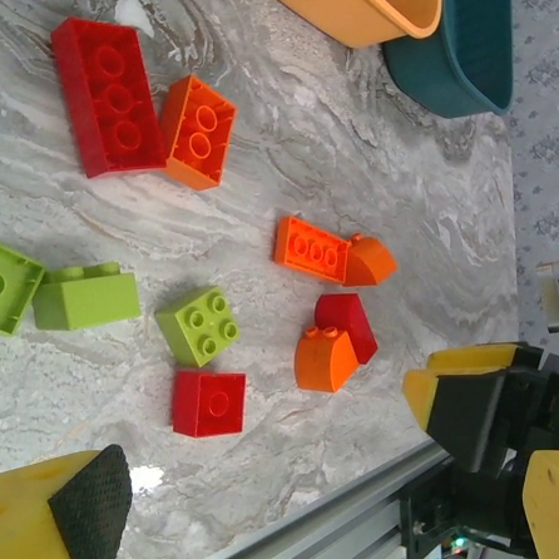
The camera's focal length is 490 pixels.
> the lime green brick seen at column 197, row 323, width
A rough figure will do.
4 cm or so.
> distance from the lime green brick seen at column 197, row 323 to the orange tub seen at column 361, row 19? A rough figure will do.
I get 24 cm.
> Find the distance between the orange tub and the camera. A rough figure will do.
About 33 cm.
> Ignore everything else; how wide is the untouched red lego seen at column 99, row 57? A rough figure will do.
That'd be about 4 cm.
